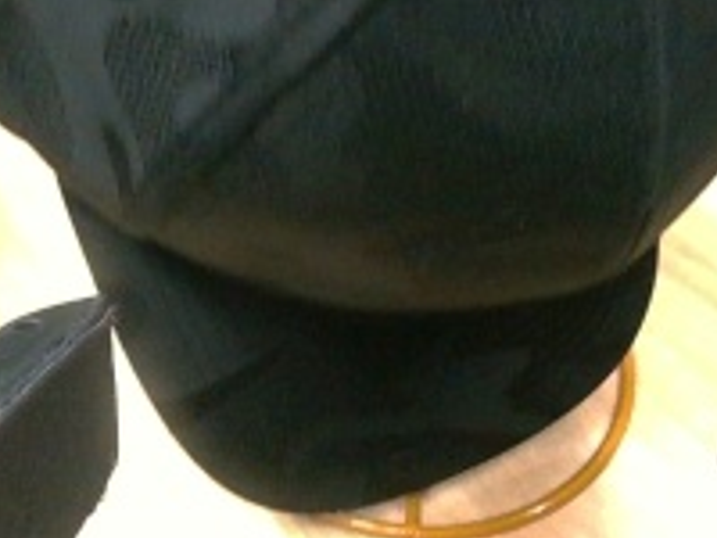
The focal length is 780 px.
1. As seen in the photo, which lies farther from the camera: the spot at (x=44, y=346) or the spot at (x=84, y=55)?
The spot at (x=84, y=55).
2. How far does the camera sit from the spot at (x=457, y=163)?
0.128 meters.
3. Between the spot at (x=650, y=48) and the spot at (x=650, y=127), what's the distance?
0.013 meters.
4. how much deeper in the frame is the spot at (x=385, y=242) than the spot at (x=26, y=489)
0.066 meters.
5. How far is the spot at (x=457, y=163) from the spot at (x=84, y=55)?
0.064 meters.
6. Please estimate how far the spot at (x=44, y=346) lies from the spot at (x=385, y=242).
0.070 meters.
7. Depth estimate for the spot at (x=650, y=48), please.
0.126 meters.
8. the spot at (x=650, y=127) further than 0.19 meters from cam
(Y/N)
N.
